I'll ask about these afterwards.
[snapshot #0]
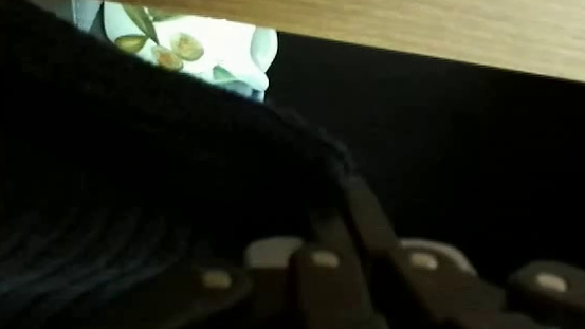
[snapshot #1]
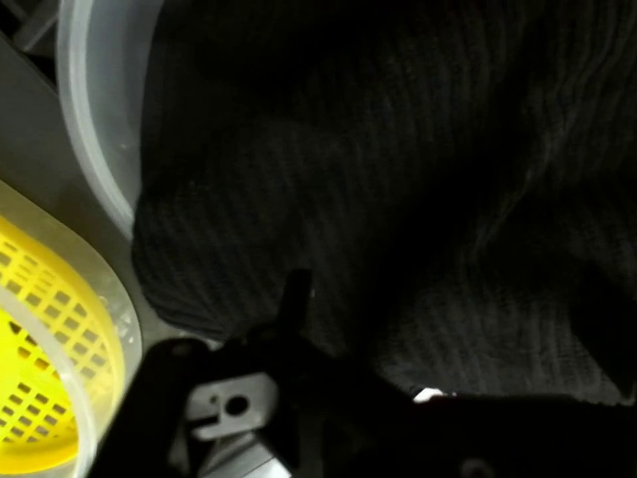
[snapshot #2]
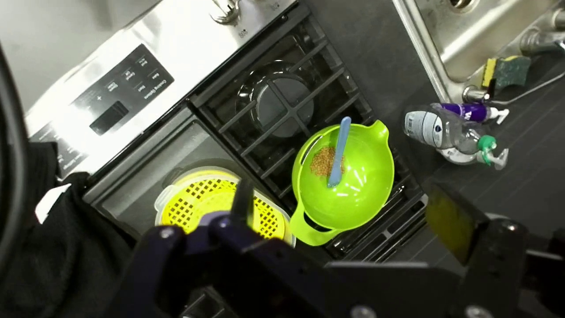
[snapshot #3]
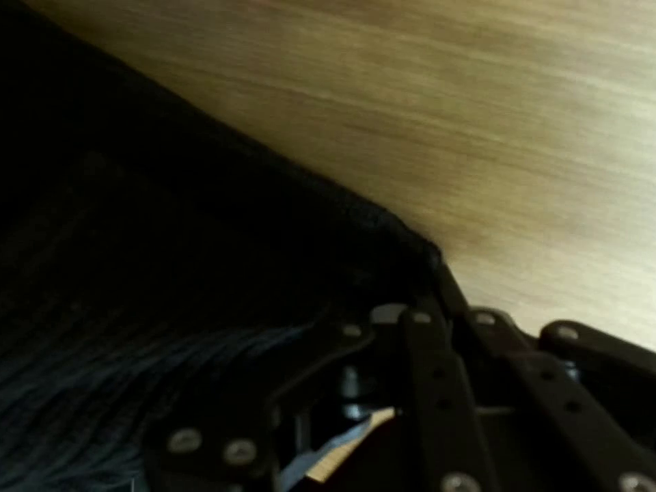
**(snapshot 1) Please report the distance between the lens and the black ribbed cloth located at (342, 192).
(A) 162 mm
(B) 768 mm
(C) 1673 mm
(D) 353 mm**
(A) 162 mm

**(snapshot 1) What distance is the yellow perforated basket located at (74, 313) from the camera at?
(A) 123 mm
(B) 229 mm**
(B) 229 mm

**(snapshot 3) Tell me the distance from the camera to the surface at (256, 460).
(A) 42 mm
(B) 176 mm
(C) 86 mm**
(C) 86 mm

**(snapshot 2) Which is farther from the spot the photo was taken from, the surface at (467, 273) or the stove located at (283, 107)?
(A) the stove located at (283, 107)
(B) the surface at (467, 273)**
(A) the stove located at (283, 107)

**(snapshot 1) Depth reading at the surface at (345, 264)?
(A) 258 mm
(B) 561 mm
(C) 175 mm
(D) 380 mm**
(C) 175 mm

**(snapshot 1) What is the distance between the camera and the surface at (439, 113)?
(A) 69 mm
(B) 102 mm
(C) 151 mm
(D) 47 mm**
(C) 151 mm

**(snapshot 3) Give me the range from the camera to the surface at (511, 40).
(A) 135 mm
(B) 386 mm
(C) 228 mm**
(A) 135 mm

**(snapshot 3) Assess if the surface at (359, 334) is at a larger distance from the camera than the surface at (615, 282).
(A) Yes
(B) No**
(B) No

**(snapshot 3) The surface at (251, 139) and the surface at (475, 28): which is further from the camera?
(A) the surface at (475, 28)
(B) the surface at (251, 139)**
(B) the surface at (251, 139)

